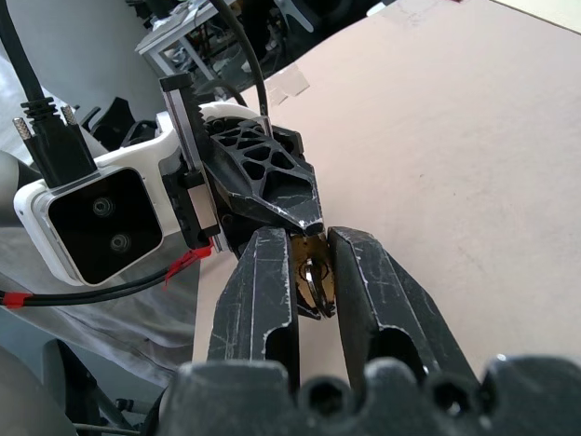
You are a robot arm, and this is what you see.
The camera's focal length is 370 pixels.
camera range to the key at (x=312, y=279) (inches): 3.7
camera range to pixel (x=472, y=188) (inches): 10.4
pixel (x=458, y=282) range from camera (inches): 8.7
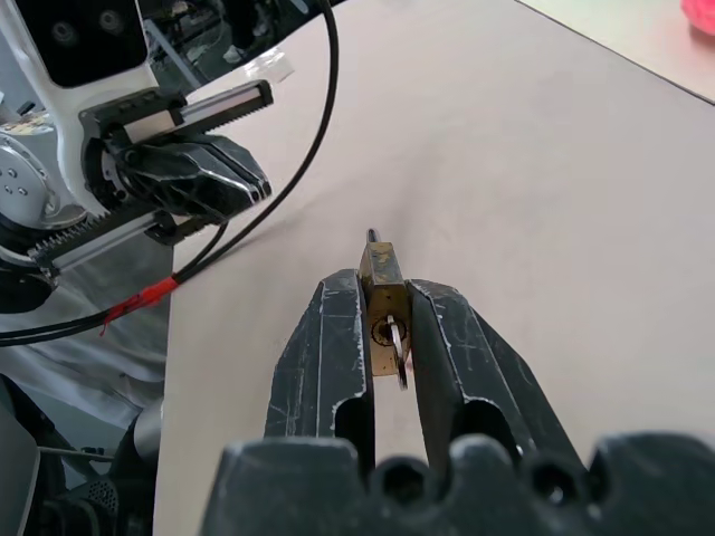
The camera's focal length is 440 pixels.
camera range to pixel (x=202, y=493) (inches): 9.3
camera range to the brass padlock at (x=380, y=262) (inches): 4.1
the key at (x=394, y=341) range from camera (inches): 3.6
